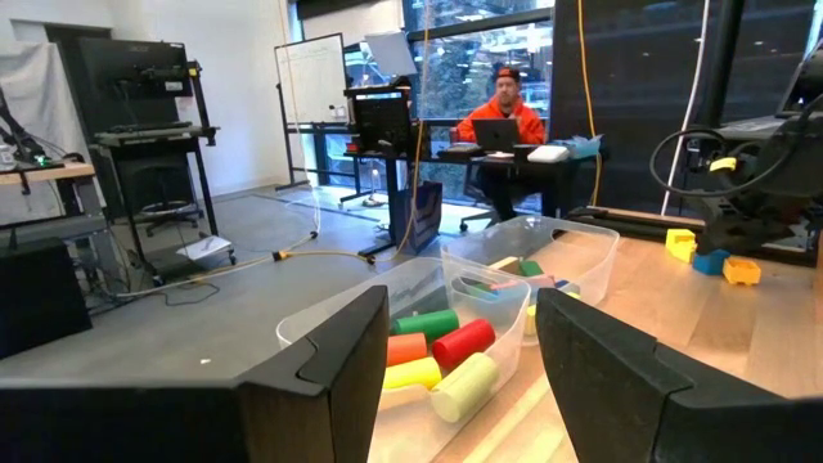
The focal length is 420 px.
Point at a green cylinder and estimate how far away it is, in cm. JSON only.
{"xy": [435, 323], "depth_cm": 41.1}
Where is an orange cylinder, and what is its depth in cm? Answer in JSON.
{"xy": [406, 345], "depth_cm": 37.8}
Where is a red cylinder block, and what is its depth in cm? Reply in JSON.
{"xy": [470, 340], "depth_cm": 38.7}
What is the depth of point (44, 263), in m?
2.027
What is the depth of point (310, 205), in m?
4.515
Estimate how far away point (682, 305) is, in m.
0.491
